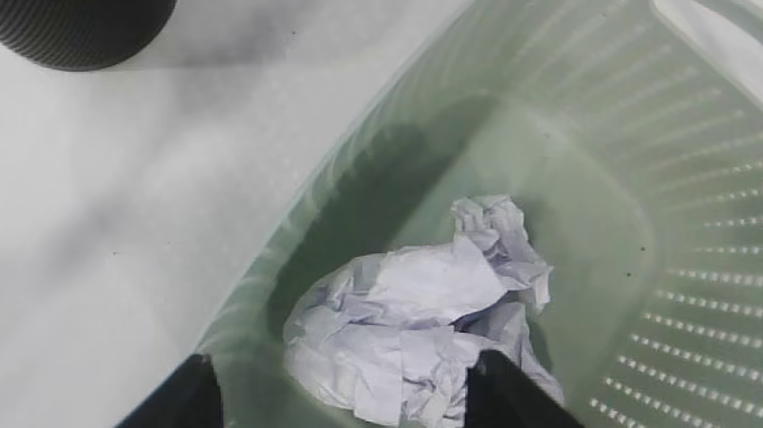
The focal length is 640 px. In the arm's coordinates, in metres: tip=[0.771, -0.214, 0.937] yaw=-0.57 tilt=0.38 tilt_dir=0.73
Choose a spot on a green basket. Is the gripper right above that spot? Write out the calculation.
Green basket: at (659, 119)
Where the gripper would land: (299, 279)
Gap right in the picture ≈ 0.130 m
Gap up in the picture ≈ 0.060 m
Picture right, in the arm's axes = (cos(yaw), sin(yaw)) = (cos(-0.57), sin(-0.57)) = (0.842, -0.540)
Picture up, in the arm's axes = (-sin(yaw), cos(yaw)) = (0.540, 0.842)
Move = gap right × picture right + gap up × picture up = 0.130 × (0.842, -0.540) + 0.060 × (0.540, 0.842) = (0.142, -0.020) m
Goal = tip + move = (0.771, -0.214) + (0.142, -0.020) = (0.913, -0.234) m
Distance to move = √(0.142² + (-0.020)²) = 0.143 m
Lined up (within 0.02 m)? 0.143 ≥ 0.02, so no
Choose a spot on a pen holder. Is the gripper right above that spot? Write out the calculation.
Pen holder: at (72, 1)
Where the gripper would land: (299, 279)
Gap right in the picture ≈ -0.069 m
Gap up in the picture ≈ 0.091 m
Picture right, in the arm's axes = (cos(yaw), sin(yaw)) = (cos(-0.57), sin(-0.57)) = (0.842, -0.540)
Picture up, in the arm's axes = (-sin(yaw), cos(yaw)) = (0.540, 0.842)
Move = gap right × picture right + gap up × picture up = -0.069 × (0.842, -0.540) + 0.091 × (0.540, 0.842) = (-0.009, 0.114) m
Goal = tip + move = (0.771, -0.214) + (-0.009, 0.114) = (0.762, -0.100) m
Distance to move = √((-0.009)² + 0.114²) = 0.114 m
Lined up (within 0.02 m)? 0.114 ≥ 0.02, so no
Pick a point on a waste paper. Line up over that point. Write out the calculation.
Waste paper: at (410, 326)
Where the gripper would land: (299, 279)
Gap right in the picture ≈ 0.036 m
Gap up in the picture ≈ -0.012 m
Picture right, in the arm's axes = (cos(yaw), sin(yaw)) = (cos(-0.57), sin(-0.57)) = (0.842, -0.540)
Picture up, in the arm's axes = (-sin(yaw), cos(yaw)) = (0.540, 0.842)
Move = gap right × picture right + gap up × picture up = 0.036 × (0.842, -0.540) + (-0.012) × (0.540, 0.842) = (0.024, -0.030) m
Goal = tip + move = (0.771, -0.214) + (0.024, -0.030) = (0.795, -0.244) m
Distance to move = √(0.024² + (-0.030)²) = 0.038 m
Lined up already (within 0.02 m)? 0.038 ≥ 0.02, so no
